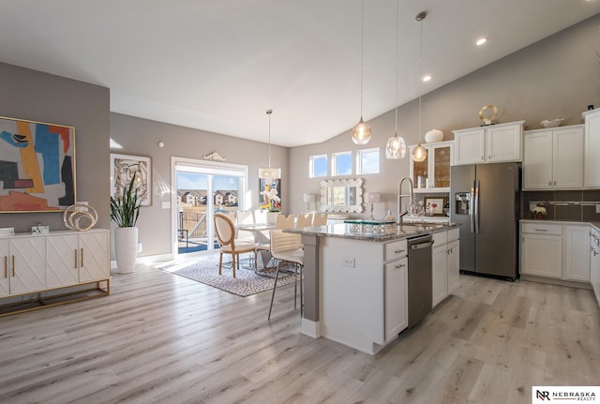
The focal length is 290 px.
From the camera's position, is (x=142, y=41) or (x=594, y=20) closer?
(x=142, y=41)

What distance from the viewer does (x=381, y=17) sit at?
3.59 meters

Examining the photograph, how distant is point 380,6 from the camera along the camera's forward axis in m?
3.40

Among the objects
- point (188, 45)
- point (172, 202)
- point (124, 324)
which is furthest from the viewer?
point (172, 202)

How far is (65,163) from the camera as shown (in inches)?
148

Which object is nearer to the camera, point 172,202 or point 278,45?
point 278,45

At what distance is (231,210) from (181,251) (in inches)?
58.6

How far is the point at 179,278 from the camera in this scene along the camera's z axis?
14.9 ft

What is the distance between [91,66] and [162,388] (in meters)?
3.76

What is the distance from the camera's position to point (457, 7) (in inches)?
142

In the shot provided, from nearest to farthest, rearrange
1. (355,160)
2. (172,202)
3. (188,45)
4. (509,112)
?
(188,45) < (509,112) < (172,202) < (355,160)

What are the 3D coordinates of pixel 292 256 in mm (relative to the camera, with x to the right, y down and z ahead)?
(-81, 551, 2971)

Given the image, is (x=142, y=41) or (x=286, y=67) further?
(x=286, y=67)

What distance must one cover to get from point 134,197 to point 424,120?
563 centimetres

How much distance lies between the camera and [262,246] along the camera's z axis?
4.81m

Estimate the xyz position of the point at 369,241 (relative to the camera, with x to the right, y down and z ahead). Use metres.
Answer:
(0.54, 0.30, 2.26)

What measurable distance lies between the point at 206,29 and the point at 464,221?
456cm

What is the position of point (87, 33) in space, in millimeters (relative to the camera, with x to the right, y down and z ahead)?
(-2234, -1776, 3086)

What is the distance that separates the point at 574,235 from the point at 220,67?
5391 mm

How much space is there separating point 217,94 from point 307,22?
195 cm

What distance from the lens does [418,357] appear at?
2256 mm

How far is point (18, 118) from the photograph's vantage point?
3467 mm

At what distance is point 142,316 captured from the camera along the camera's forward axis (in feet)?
10.1
